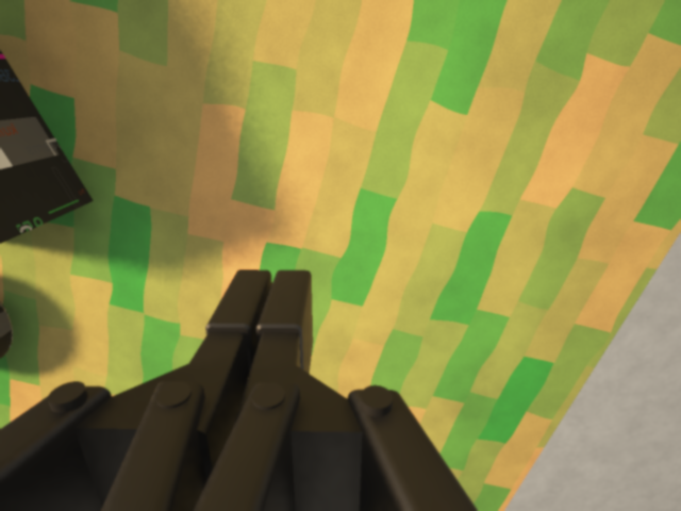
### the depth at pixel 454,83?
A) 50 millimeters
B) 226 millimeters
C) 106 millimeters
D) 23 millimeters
B

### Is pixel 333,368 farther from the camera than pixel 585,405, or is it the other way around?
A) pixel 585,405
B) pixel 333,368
A

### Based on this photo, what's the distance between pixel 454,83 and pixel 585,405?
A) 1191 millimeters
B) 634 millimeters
A

